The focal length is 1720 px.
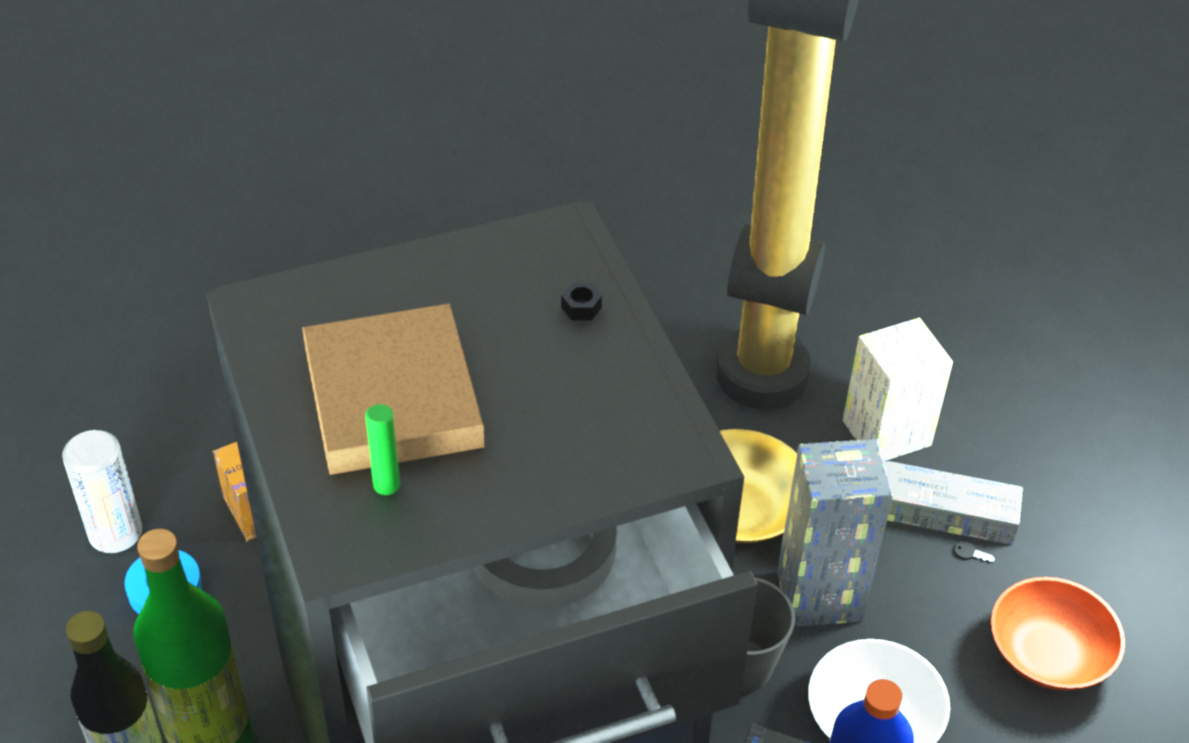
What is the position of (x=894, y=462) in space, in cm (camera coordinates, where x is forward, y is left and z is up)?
(177.0, -30.9, -9.4)

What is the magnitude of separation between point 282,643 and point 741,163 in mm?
931

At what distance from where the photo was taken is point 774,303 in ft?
5.769

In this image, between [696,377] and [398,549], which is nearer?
[398,549]

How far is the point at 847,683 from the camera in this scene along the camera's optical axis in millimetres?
1626

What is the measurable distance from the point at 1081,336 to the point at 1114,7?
0.655 m

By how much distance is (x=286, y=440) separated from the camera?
1.160 m

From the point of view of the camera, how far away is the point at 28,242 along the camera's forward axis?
2.016m

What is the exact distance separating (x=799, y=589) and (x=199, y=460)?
64.2 centimetres

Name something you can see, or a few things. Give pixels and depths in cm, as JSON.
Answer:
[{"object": "key", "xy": [971, 552], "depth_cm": 173.5}, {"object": "bottle", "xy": [107, 687], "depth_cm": 141.8}]

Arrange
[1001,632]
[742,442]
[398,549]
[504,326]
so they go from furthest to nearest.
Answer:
[742,442]
[1001,632]
[504,326]
[398,549]

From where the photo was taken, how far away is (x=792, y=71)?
1508mm

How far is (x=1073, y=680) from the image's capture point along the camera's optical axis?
163.0 centimetres

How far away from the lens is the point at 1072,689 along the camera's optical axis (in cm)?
159.9

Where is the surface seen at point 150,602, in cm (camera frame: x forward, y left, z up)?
(139.7, 36.1, -18.8)

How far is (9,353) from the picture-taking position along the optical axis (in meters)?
1.897

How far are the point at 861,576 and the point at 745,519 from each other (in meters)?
0.172

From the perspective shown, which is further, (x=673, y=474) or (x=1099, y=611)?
(x=1099, y=611)
